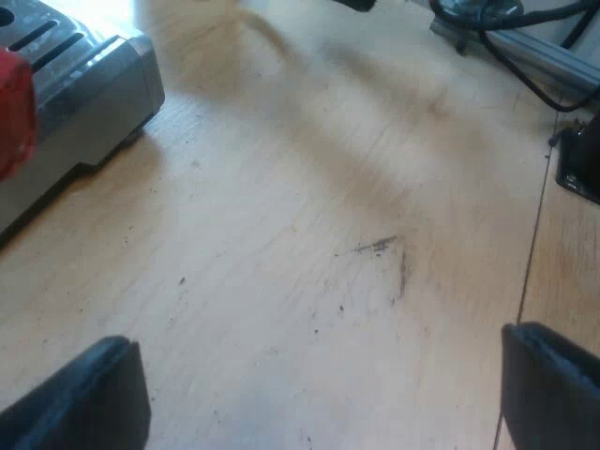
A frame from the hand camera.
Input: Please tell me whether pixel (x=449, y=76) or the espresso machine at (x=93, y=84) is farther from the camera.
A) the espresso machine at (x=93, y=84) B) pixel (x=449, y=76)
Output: B)
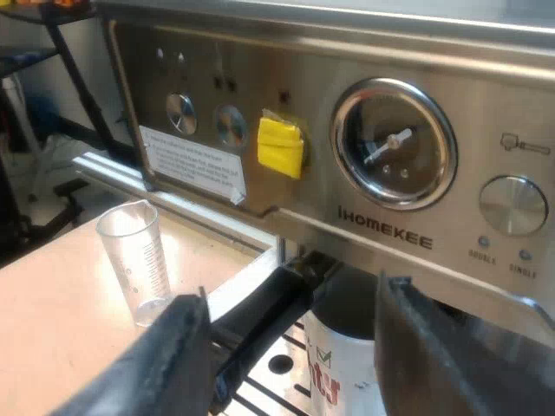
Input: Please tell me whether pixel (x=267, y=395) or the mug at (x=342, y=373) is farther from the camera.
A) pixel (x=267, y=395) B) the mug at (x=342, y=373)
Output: A)
